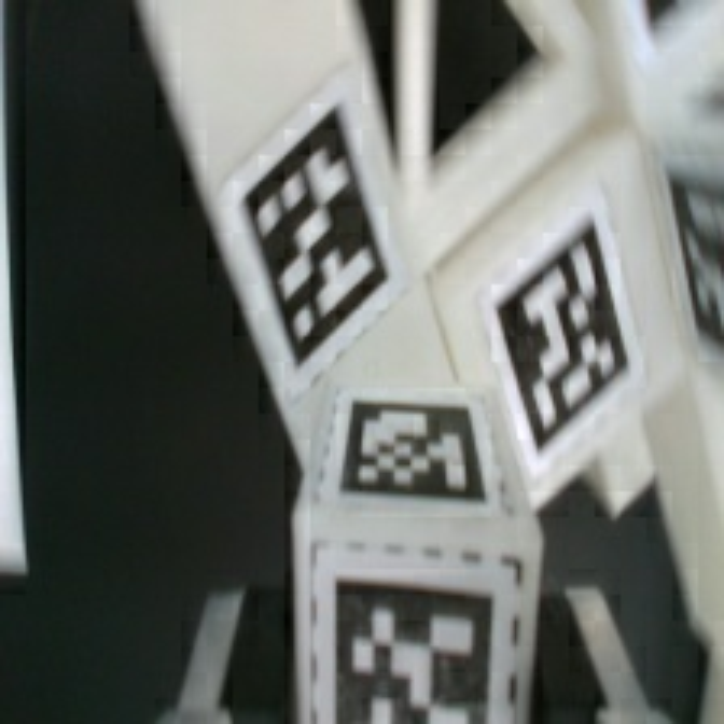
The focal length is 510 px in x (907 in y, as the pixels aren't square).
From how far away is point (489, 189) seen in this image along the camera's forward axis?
0.100 m

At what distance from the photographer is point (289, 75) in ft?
0.298

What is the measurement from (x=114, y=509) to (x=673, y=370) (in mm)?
192

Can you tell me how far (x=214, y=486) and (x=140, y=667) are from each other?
0.186 feet

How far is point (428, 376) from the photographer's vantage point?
0.100 metres

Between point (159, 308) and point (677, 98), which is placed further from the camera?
point (159, 308)

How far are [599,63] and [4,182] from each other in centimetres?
18.8

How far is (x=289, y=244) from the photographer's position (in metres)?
0.095

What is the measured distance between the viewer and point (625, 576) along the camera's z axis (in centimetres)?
21.3

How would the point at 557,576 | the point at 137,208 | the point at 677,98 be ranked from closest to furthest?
the point at 677,98 < the point at 137,208 < the point at 557,576

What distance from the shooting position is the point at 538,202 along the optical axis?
0.325ft

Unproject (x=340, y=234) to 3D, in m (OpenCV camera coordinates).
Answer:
(-0.005, -0.013, 0.095)

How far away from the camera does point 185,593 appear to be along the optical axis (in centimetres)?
21.0

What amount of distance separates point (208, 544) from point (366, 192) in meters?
0.144

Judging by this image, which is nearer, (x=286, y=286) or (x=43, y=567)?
(x=286, y=286)

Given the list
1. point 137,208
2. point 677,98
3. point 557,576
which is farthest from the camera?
point 557,576

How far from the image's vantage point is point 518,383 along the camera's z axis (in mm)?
102

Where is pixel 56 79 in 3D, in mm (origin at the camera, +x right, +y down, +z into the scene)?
(-106, -53, 175)

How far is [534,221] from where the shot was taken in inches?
3.86

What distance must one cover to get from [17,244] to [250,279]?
5.34 inches

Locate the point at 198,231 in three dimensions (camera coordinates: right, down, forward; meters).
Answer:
(-0.062, -0.026, 0.187)

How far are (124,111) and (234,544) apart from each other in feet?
0.330

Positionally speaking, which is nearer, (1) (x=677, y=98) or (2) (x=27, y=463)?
(1) (x=677, y=98)
